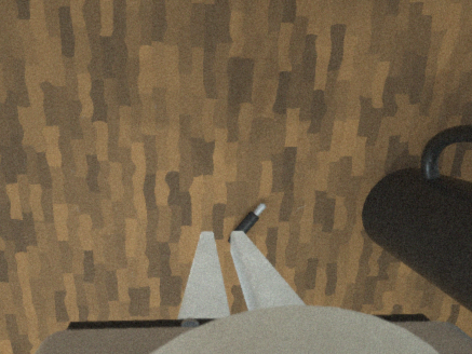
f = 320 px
[request] Which one, up or down in the camera frame, makes the tool point straight at the point at 40,14?
A. up
B. down
[reply] A.
[request] How much lateral travel brings the tool tip in line with the mug at 468,231?
A. left 13 cm
B. right 13 cm
[reply] B.
[request] pointing line of jaws within 5 cm of the plug at 250,219
A. No
B. Yes
[reply] B.
[request] Relative to where the hand is now, is the point at 140,219 left or right?
A. right
B. left
[reply] B.
[request] The plug at 250,219: how far in front of the fingers, along the direction the hand points?
A. 17 cm
B. 8 cm
[reply] B.
[request] lateral offset of the point at 40,14 from the gripper fingers?
A. right 11 cm
B. left 11 cm
[reply] B.
